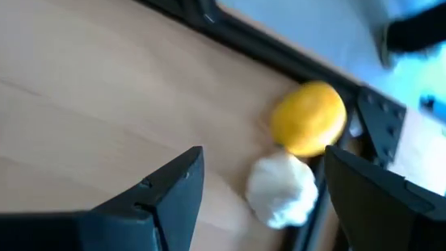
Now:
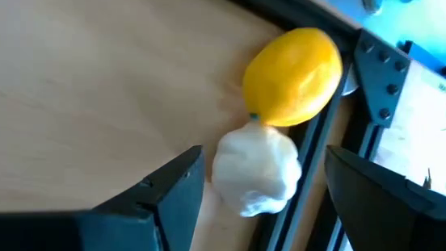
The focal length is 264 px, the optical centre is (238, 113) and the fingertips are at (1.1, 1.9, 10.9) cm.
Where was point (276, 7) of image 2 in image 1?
[295, 69]
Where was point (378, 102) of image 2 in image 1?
[381, 141]
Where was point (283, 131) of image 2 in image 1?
[302, 160]
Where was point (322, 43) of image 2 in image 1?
[328, 95]
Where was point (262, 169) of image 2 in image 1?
[285, 185]
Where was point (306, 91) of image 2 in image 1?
[317, 128]
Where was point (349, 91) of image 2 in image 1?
[358, 134]
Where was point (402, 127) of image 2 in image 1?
[408, 166]
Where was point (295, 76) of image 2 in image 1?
[308, 117]
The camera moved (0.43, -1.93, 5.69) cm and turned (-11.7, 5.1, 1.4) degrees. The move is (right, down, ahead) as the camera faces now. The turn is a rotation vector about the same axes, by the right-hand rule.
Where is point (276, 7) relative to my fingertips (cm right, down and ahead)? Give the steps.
Match in image 1: (295, 69)
Lens distortion: small
With the camera's turn undone = (295, 69) rotated by (11.7, -5.1, -1.4) degrees = (271, 11)
Shift in x = 271 - 276 = -5 px, too small to triangulate
Depth by eye: about 17.0 cm
Right of the camera = (x - centre x) * depth / focal length = (276 - 238) * 17.0 / 264 = 2.4 cm
Down from the camera = (y - centre y) * depth / focal length = (7 - 113) * 17.0 / 264 = -6.8 cm
From the fingertips = (right, down, depth) - fingertips = (2.4, -6.8, 17.0) - (1.1, 1.9, 10.9) = (1.3, -8.7, 6.1) cm
If I closed now, would that point be between the fingertips? no
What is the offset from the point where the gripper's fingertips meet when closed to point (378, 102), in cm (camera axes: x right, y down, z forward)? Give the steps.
Match in image 1: (381, 141)
Lens distortion: small
With the camera's turn undone = (381, 141) rotated by (11.7, -5.1, -1.4) degrees = (352, 84)
Shift in x = 352 - 378 = -26 px
Pixels from centre = 352 - 238 = 114 px
Depth = (focal length * move right - pixels from centre * move ahead) / shift = (264 * 0.43 - 114 * 5.69) / (-26) = (113.52 - 648.66) / (-26) = -535.14 / (-26) = 20.6 cm
Right of the camera = (x - centre x) * depth / focal length = (378 - 238) * 20.6 / 264 = 10.9 cm
Down from the camera = (y - centre y) * depth / focal length = (102 - 113) * 20.6 / 264 = -0.9 cm
From the fingertips = (right, down, depth) - fingertips = (10.9, -0.9, 20.6) - (1.1, 1.9, 10.9) = (9.8, -2.8, 9.7) cm
If I closed now, would that point be between the fingertips? no
